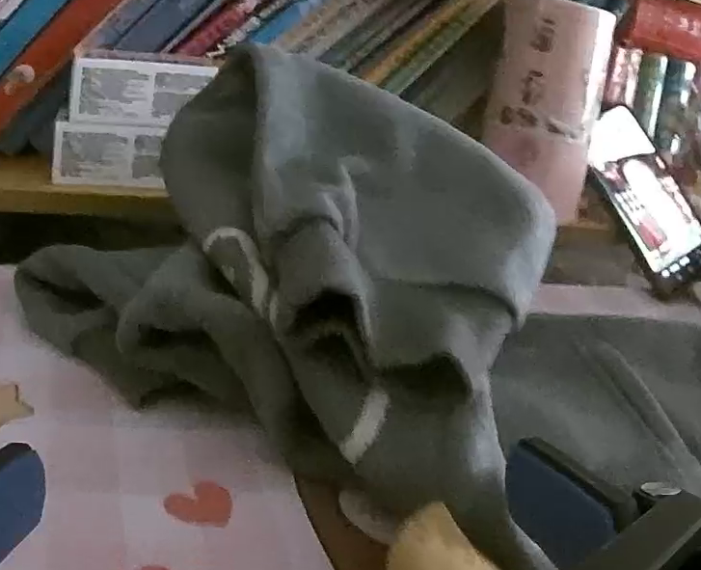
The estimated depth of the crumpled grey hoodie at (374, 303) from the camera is 10.1in.
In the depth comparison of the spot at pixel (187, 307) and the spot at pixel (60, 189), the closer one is the spot at pixel (187, 307).
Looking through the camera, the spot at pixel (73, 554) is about 8.1in away.
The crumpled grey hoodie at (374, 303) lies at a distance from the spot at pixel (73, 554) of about 5.3in.
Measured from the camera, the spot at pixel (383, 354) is 9.9in away.
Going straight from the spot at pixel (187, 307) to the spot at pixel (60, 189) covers 7.5in.
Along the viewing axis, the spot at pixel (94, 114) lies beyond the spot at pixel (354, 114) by 2.4in.
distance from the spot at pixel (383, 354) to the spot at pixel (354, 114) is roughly 5.5in
